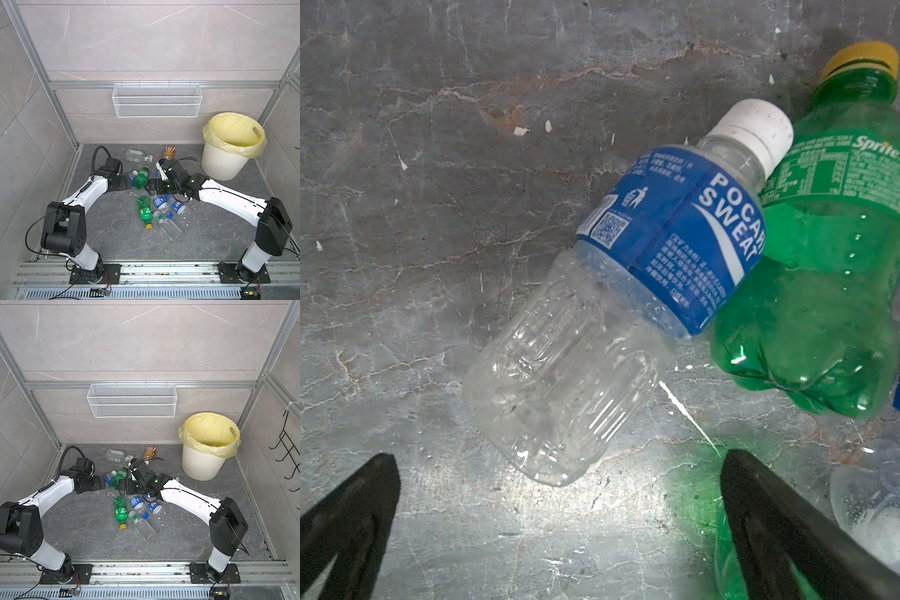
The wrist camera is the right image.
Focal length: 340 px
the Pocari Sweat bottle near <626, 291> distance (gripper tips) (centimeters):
6
